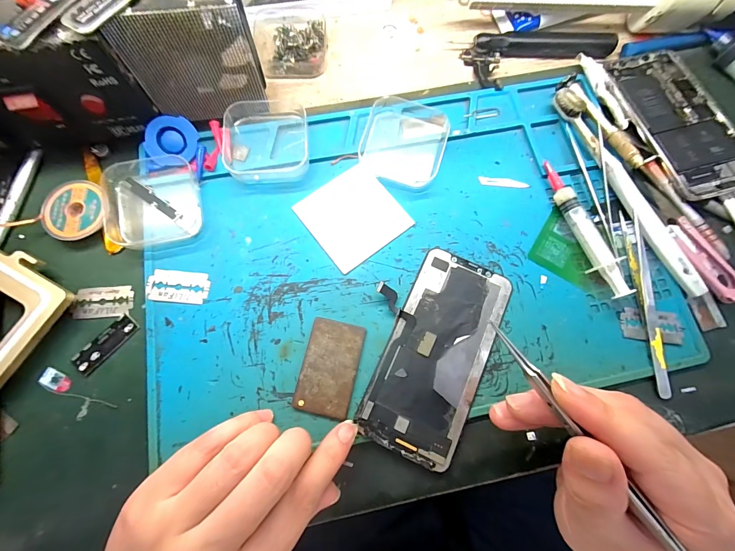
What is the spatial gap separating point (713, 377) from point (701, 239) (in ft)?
0.328

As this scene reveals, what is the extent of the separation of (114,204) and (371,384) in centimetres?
22.8

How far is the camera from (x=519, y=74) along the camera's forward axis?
289 mm

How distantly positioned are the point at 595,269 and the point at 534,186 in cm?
7.8

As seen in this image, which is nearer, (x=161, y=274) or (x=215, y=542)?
(x=215, y=542)

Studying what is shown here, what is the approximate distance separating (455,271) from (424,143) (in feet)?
0.358

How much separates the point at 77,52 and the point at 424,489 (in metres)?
0.333

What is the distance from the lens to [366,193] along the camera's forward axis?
0.254m

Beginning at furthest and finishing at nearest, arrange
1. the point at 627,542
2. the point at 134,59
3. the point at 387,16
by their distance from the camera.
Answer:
1. the point at 387,16
2. the point at 134,59
3. the point at 627,542

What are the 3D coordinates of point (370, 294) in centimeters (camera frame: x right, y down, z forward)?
(0.2, 1.4, 23.4)

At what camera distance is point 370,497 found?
0.661 feet

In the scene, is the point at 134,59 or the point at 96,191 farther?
the point at 96,191

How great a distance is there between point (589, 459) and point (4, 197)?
1.312ft

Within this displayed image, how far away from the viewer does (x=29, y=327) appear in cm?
20.7

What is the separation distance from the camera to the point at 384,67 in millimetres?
293

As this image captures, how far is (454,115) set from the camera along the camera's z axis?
0.876 feet

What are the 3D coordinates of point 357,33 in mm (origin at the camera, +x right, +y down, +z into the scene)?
(-9, -223, 297)

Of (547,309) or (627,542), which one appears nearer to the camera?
(627,542)

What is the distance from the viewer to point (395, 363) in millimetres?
218

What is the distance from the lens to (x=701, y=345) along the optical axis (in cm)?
22.5

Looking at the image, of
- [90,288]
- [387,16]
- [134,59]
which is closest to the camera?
[134,59]

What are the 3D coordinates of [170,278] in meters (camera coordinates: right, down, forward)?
(-0.142, 0.002, 0.232)

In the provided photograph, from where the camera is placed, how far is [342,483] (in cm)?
20.3
